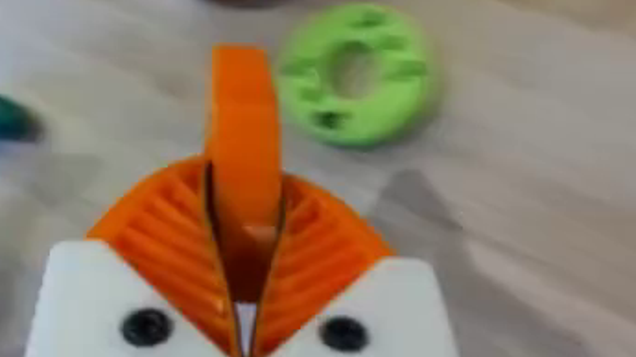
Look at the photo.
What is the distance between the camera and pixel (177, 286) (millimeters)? Roughly 141 mm from the viewpoint.
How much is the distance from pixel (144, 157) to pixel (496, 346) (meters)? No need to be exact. Around 0.25 m.
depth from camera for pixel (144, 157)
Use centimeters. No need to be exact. The depth is 46 cm.
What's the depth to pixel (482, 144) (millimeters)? About 402 mm.
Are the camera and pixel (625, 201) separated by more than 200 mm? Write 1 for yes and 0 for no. 1
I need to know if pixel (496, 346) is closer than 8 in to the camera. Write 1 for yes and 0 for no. 0
